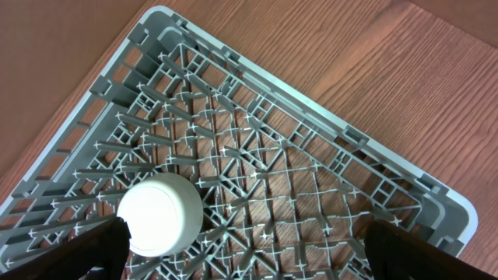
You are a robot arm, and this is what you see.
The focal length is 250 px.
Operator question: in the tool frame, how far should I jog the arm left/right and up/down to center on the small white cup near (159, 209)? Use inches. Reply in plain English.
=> Move 4.5 inches left and 5.8 inches down.
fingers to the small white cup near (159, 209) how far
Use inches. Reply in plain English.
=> Around 10.4 inches, I'd say.
